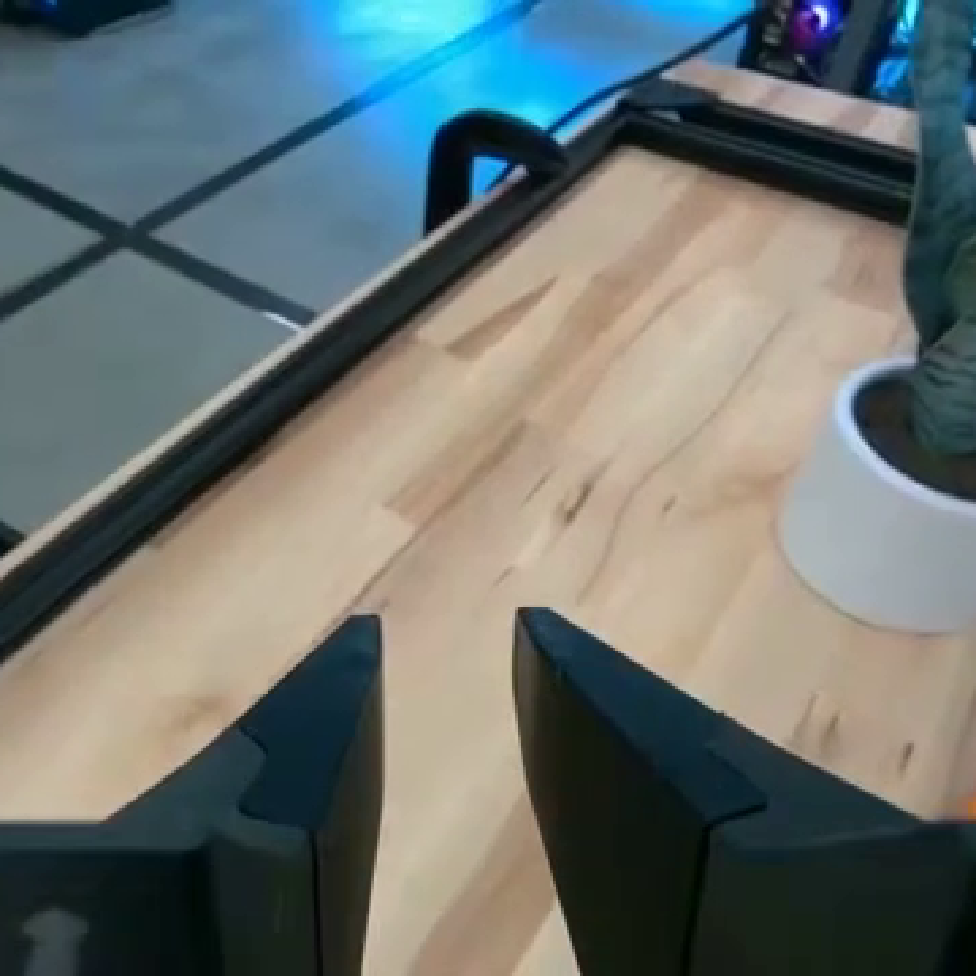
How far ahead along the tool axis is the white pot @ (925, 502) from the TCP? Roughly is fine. 0.20 m
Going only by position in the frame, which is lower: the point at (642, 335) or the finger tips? The finger tips
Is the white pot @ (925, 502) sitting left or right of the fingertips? Right
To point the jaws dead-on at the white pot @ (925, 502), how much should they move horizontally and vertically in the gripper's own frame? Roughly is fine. 0.19 m right, 0.06 m down
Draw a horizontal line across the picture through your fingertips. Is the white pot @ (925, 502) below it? No
